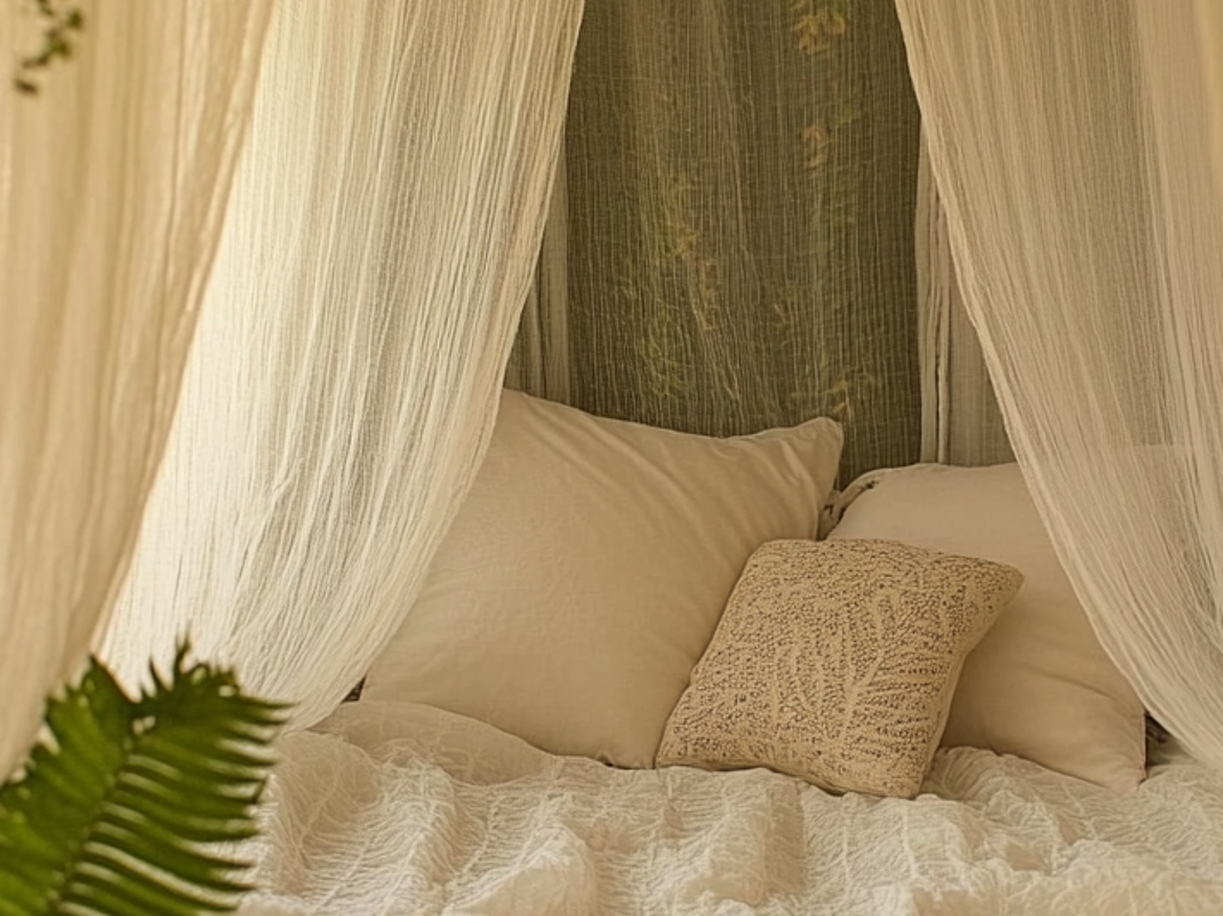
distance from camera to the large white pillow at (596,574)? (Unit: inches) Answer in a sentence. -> The range from the camera to the large white pillow at (596,574) is 167.2in.
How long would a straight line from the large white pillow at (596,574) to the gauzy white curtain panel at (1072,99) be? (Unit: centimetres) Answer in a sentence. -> As the crow flies, the large white pillow at (596,574) to the gauzy white curtain panel at (1072,99) is 95.7cm.
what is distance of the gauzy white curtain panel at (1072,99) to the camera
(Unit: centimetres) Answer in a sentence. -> Along the camera's viewing axis, the gauzy white curtain panel at (1072,99) is 391.8cm out.
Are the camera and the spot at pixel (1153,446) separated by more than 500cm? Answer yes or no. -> no
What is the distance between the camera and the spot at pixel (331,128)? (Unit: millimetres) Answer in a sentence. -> Seen from the camera, the spot at pixel (331,128) lies at a depth of 3894mm.
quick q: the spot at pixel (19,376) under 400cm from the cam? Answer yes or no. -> yes
